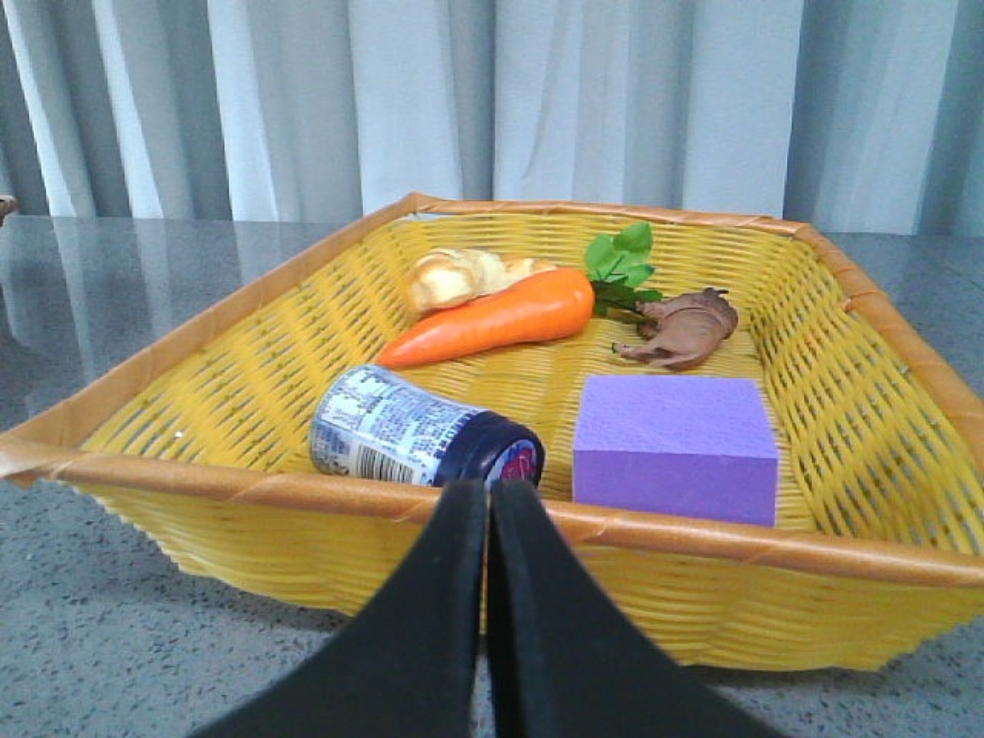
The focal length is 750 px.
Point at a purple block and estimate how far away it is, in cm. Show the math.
Pixel: (674, 445)
Edges: (576, 436), (776, 454)
Size in the image = sqrt((776 - 576)**2 + (454 - 436)**2) = 201 px
Physical size ~ 5.8 cm
Distance from the camera = focal length * physical size / size in the image = 750 * 5.8 / 201 = 21.6 cm
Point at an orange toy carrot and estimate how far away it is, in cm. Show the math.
Pixel: (548, 306)
Edges: (386, 346), (592, 295)
Size in the image = sqrt((592 - 386)**2 + (346 - 295)**2) = 212 px
Physical size ~ 12.8 cm
Distance from the camera = focal length * physical size / size in the image = 750 * 12.8 / 212 = 45.3 cm
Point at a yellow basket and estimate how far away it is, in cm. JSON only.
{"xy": [186, 438], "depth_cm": 28.1}
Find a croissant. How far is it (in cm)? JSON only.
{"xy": [449, 277], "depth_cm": 43.5}
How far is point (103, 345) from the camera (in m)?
0.48
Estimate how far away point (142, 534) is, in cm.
30.4
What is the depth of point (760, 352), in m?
0.44
